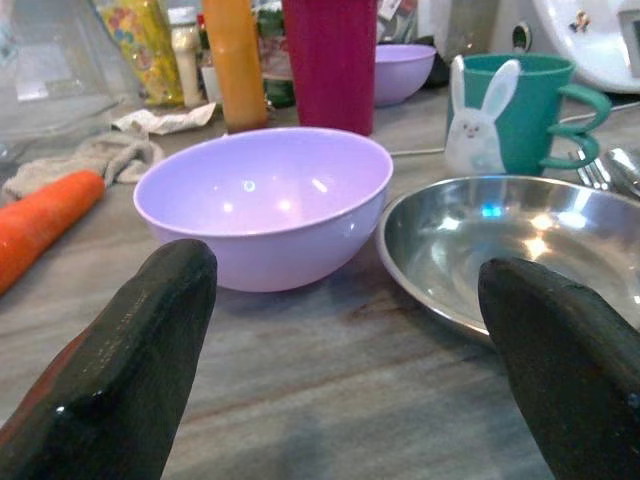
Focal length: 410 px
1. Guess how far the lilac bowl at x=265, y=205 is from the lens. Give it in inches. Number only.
10.7
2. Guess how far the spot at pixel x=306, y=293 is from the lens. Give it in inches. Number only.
8.9
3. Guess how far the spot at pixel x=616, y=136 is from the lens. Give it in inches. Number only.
16.3
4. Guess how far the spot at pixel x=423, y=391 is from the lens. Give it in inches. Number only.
6.8
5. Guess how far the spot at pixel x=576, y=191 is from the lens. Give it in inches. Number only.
9.5
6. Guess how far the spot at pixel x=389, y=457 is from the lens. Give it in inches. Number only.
5.9
